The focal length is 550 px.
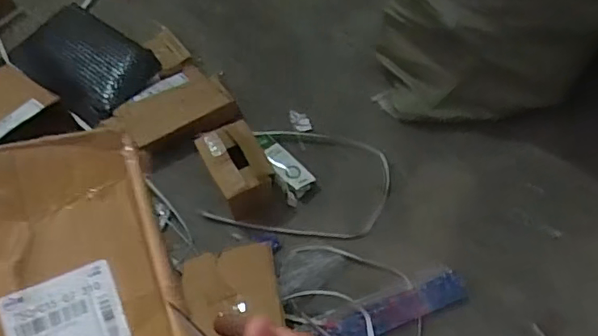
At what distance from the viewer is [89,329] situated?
0.37m

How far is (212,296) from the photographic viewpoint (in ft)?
2.78

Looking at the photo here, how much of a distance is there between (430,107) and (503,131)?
0.14 meters

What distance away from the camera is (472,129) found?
1.04 m

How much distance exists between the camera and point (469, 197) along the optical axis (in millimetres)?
1005

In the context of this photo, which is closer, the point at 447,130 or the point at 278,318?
the point at 278,318

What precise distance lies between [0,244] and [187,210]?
2.003 feet

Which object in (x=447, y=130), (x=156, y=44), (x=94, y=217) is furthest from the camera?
(x=156, y=44)

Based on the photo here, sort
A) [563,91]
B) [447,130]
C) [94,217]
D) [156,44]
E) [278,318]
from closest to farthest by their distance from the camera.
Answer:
[94,217] < [278,318] < [563,91] < [447,130] < [156,44]

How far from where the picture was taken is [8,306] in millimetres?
371

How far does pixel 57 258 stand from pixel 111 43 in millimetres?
865

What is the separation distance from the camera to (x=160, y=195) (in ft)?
3.20

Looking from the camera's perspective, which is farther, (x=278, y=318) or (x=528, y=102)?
(x=528, y=102)

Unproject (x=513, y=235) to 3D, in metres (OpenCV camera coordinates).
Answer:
(0.363, 0.114, 0.926)

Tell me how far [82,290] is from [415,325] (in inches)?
23.17

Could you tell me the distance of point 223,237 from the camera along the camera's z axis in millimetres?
939

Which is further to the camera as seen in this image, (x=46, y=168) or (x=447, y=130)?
(x=447, y=130)

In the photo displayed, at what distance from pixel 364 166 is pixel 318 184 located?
0.312ft

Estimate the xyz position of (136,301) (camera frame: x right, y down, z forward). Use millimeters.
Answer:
(-113, 93, 381)

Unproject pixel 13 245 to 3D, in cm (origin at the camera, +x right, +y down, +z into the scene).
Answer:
(-20.2, 5.5, 38.7)

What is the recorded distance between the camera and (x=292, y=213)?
3.190ft

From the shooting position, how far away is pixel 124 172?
1.386 ft

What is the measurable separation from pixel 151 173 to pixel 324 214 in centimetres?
32.4
